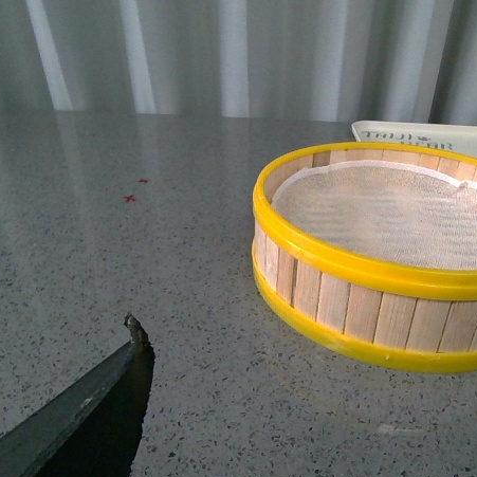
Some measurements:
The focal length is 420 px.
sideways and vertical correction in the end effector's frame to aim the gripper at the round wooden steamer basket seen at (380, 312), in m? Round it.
You'd move 0.04 m to the right and 0.07 m down.
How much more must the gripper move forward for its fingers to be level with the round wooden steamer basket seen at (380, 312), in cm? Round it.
10 cm ahead.
